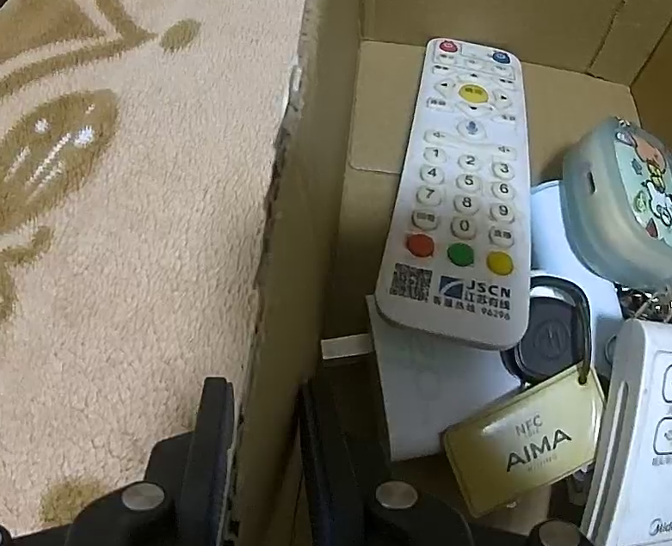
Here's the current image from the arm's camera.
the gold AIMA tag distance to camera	0.140m.
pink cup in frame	False.
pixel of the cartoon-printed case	x=638, y=205
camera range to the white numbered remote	0.156m.
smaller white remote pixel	x=668, y=445
